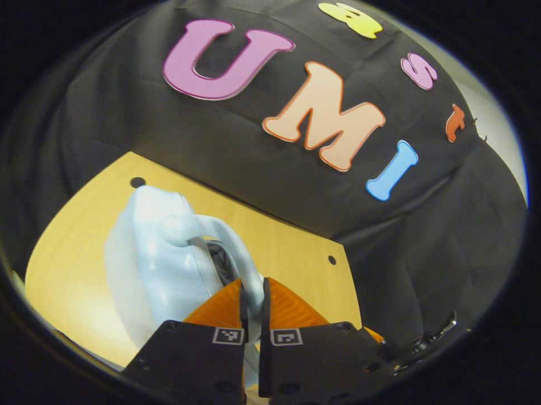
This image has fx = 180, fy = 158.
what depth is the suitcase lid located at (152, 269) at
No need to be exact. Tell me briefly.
130 mm from the camera.

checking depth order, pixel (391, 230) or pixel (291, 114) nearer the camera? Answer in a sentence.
I'd say pixel (291, 114).

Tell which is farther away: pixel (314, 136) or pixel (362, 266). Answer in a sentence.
Pixel (362, 266) is further.

